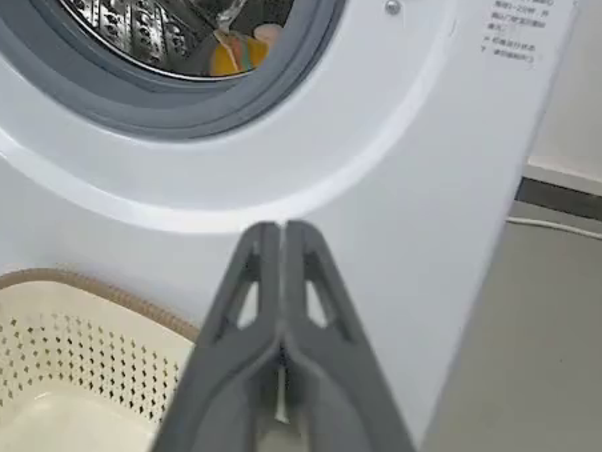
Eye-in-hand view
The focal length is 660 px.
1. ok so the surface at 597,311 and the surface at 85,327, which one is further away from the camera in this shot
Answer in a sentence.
For the surface at 597,311 versus the surface at 85,327, the deeper object is the surface at 597,311.
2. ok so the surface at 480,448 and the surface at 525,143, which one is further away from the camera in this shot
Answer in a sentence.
For the surface at 480,448 versus the surface at 525,143, the deeper object is the surface at 480,448.
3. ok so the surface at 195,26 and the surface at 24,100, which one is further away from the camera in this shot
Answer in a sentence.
For the surface at 195,26 versus the surface at 24,100, the deeper object is the surface at 195,26.
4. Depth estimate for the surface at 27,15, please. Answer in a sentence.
Relative to the camera, the surface at 27,15 sits at a depth of 54.2 centimetres.
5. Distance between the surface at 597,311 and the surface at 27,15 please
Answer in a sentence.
A string stretched from the surface at 597,311 to the surface at 27,15 would measure 76.6 centimetres.
